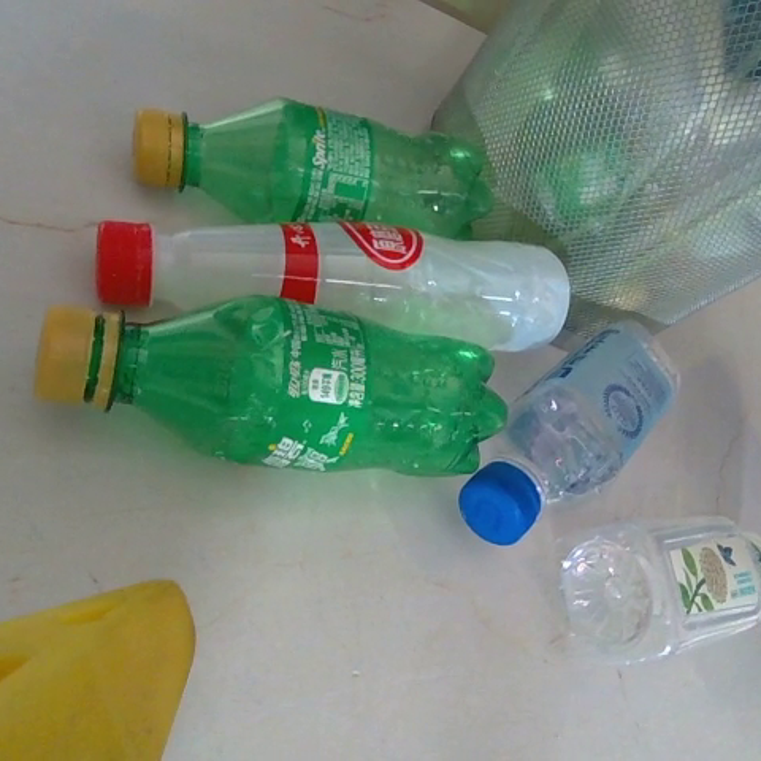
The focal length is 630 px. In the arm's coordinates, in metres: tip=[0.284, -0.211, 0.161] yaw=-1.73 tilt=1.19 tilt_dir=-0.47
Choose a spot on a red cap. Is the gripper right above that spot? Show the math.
Red cap: pixel (122, 241)
Where the gripper would land: (189, 725)
Gap right in the picture ≈ -0.068 m
Gap up in the picture ≈ 0.142 m
Picture right, in the arm's axes = (cos(yaw), sin(yaw)) = (cos(-1.73), sin(-1.73)) = (-0.159, -0.987)
Picture up, in the arm's axes = (-sin(yaw), cos(yaw)) = (0.987, -0.159)
Move = gap right × picture right + gap up × picture up = -0.068 × (-0.159, -0.987) + 0.142 × (0.987, -0.159) = (0.151, 0.045) m
Target = tip + move = (0.284, -0.211) + (0.151, 0.045) = (0.435, -0.166) m
Length of the move = √(0.151² + 0.045²) = 0.158 m
Lined up (within 0.02 m)? 0.158 ≥ 0.02, so no
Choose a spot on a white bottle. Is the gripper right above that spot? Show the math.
White bottle: pixel (495, 294)
Where the gripper would land: (189, 725)
Gap right in the picture ≈ 0.075 m
Gap up in the picture ≈ 0.174 m
Picture right, in the arm's axes = (cos(yaw), sin(yaw)) = (cos(-1.73), sin(-1.73)) = (-0.159, -0.987)
Picture up, in the arm's axes = (-sin(yaw), cos(yaw)) = (0.987, -0.159)
Move = gap right × picture right + gap up × picture up = 0.075 × (-0.159, -0.987) + 0.174 × (0.987, -0.159) = (0.160, -0.102) m
Target = tip + move = (0.284, -0.211) + (0.160, -0.102) = (0.444, -0.313) m
Length of the move = √(0.160² + (-0.102)²) = 0.190 m
Lined up (within 0.02 m)? 0.190 ≥ 0.02, so no
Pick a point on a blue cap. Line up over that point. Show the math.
Blue cap: pixel (500, 500)
Where the gripper would land: (189, 725)
Gap right in the picture ≈ 0.089 m
Gap up in the picture ≈ 0.082 m
Picture right, in the arm's axes = (cos(yaw), sin(yaw)) = (cos(-1.73), sin(-1.73)) = (-0.159, -0.987)
Picture up, in the arm's axes = (-sin(yaw), cos(yaw)) = (0.987, -0.159)
Move = gap right × picture right + gap up × picture up = 0.089 × (-0.159, -0.987) + 0.082 × (0.987, -0.159) = (0.067, -0.101) m
Target = tip + move = (0.284, -0.211) + (0.067, -0.101) = (0.351, -0.312) m
Length of the move = √(0.067² + (-0.101)²) = 0.121 m
Lined up already (within 0.02 m)? 0.121 ≥ 0.02, so no
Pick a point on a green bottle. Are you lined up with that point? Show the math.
Green bottle: pixel (270, 381)
Where the gripper would land: (189, 725)
Gap right in the picture ≈ -0.014 m (measured parallel to the ground, though from here the point appears right of the landing spot)
Gap up in the picture ≈ 0.088 m
Picture right, in the arm's axes = (cos(yaw), sin(yaw)) = (cos(-1.73), sin(-1.73)) = (-0.159, -0.987)
Picture up, in the arm's axes = (-sin(yaw), cos(yaw)) = (0.987, -0.159)
Move = gap right × picture right + gap up × picture up = -0.014 × (-0.159, -0.987) + 0.088 × (0.987, -0.159) = (0.089, 0.000) m
Target = tip + move = (0.284, -0.211) + (0.089, 0.000) = (0.373, -0.211) m
Length of the move = √(0.089² + 0.000²) = 0.089 m
Lined up (within 0.02 m)? 0.089 ≥ 0.02, so no
